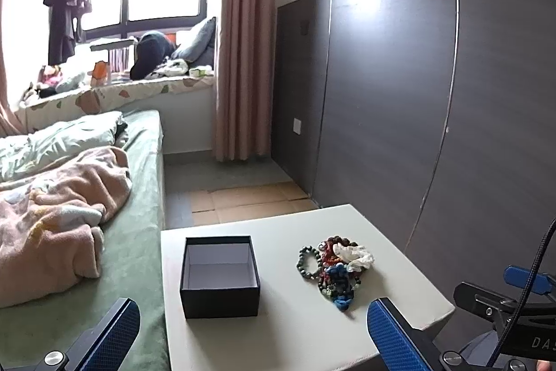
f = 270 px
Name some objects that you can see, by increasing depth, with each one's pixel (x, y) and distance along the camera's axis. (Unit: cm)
black open box: [220, 278], 42.1 cm
white scrunchie: [357, 258], 43.8 cm
bed: [37, 114], 138.4 cm
grey pillow: [201, 36], 170.2 cm

